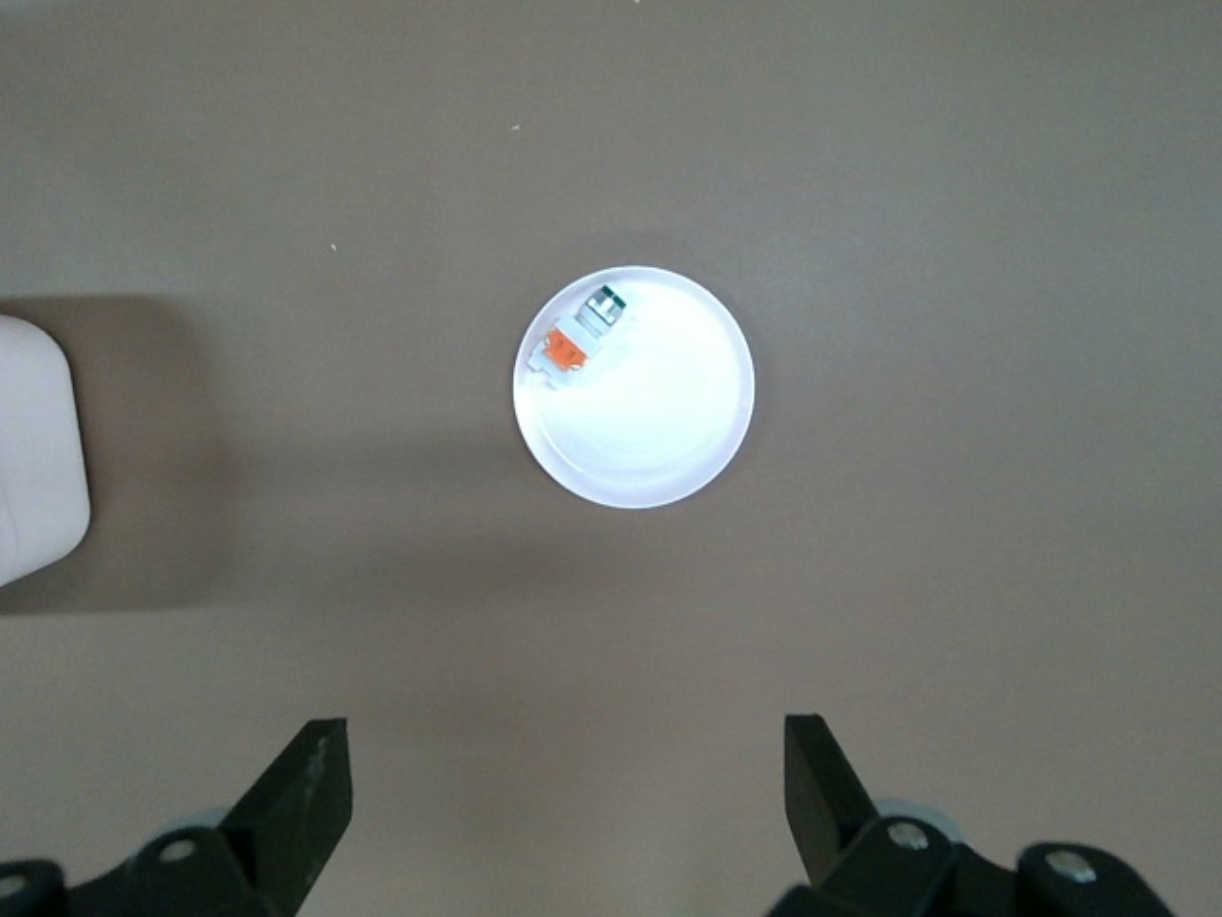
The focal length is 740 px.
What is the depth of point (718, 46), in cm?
54.7
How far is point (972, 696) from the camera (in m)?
0.613
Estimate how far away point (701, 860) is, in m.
0.638
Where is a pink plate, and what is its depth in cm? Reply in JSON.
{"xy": [669, 428], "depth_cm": 58.5}
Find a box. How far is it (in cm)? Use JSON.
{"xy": [37, 461], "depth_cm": 53.5}
